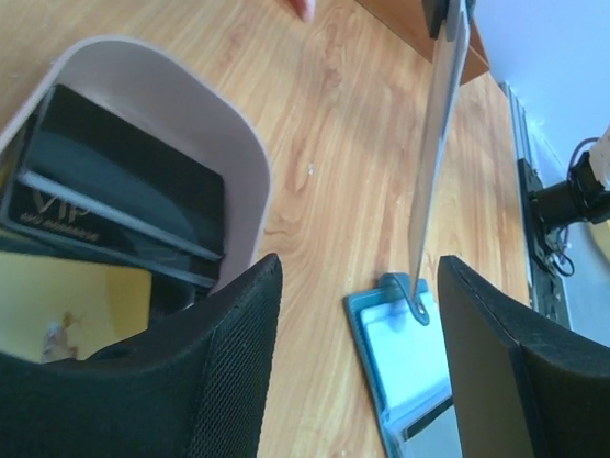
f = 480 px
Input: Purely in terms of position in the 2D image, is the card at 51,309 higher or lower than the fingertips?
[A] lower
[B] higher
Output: [A] lower
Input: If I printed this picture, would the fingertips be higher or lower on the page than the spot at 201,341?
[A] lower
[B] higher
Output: [B] higher
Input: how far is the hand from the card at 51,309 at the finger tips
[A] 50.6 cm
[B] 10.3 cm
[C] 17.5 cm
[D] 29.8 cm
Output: [B] 10.3 cm
